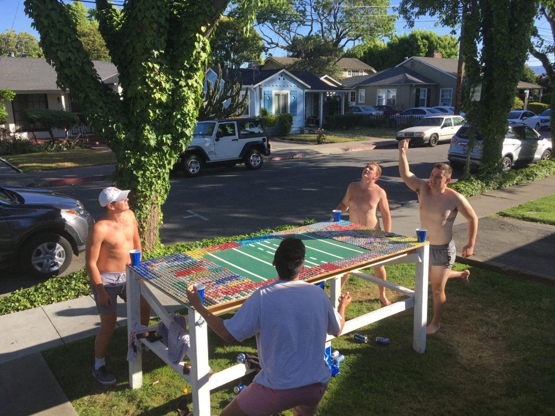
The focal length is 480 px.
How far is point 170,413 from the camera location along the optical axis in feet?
13.0

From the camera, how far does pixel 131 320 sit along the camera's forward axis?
13.6 ft

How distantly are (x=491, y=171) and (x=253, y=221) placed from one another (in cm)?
822

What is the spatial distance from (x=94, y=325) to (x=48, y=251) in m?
2.17

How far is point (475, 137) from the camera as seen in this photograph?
46.0ft

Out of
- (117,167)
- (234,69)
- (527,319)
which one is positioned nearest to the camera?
(527,319)

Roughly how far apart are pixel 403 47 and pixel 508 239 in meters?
67.3

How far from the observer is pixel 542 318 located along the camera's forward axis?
5.55m

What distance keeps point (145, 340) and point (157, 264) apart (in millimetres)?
660

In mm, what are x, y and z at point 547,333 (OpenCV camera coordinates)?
(2946, 1371, 5199)

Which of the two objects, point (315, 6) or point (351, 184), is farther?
point (315, 6)

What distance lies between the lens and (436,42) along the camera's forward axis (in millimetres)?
73312

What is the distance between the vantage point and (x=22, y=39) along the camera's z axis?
6425cm

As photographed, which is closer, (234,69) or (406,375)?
(406,375)

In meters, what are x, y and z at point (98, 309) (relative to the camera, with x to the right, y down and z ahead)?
(-1.61, 0.92, 4.30)

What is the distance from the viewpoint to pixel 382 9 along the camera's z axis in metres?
53.5

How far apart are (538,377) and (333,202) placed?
7.96 meters

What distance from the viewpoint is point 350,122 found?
34.4 m

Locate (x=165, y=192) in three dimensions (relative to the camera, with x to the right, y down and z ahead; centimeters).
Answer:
(-169, -24, 723)

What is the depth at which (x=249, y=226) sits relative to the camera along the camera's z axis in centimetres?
990

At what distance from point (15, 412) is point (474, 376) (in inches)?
158

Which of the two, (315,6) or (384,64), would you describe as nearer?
(315,6)

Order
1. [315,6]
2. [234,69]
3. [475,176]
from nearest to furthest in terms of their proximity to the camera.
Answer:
[475,176] < [234,69] < [315,6]
